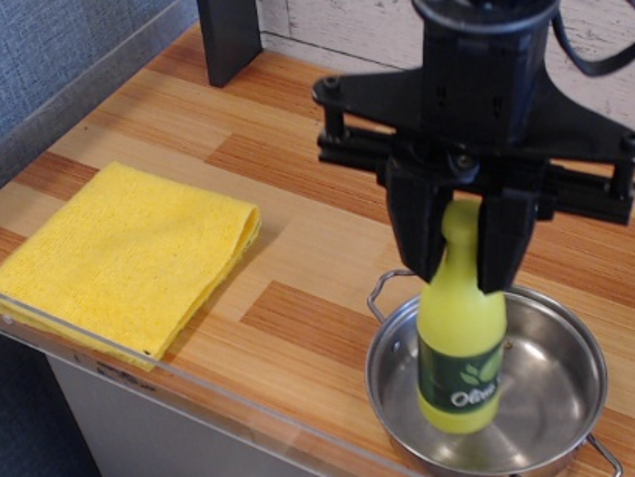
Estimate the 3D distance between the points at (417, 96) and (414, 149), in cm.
1.6
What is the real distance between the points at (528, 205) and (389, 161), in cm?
4.4
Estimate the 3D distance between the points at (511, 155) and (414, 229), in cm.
3.9
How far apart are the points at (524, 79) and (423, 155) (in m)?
0.05
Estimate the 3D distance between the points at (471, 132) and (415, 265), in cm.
6.4
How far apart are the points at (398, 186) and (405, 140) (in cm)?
1.4
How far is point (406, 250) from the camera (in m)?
0.31
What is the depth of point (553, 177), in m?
0.29
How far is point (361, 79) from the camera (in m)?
0.29
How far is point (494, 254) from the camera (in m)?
0.30
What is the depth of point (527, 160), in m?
0.28
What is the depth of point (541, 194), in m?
0.28
